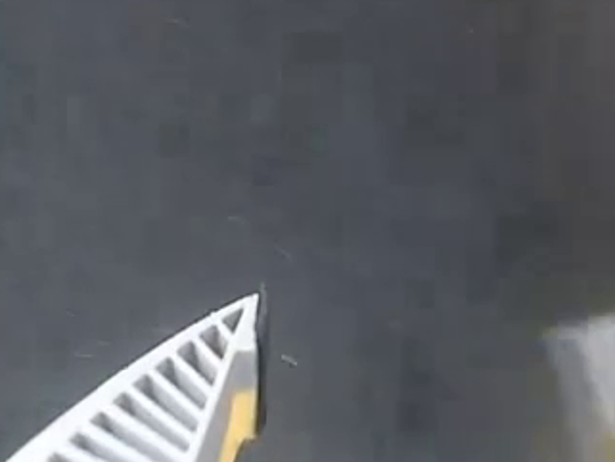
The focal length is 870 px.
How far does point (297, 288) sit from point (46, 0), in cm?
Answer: 11.5
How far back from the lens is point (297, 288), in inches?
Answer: 8.5
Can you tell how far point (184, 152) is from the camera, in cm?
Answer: 23.2
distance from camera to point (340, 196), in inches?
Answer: 8.6
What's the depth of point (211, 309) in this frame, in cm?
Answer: 22.2
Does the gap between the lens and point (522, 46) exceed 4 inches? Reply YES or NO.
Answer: YES.
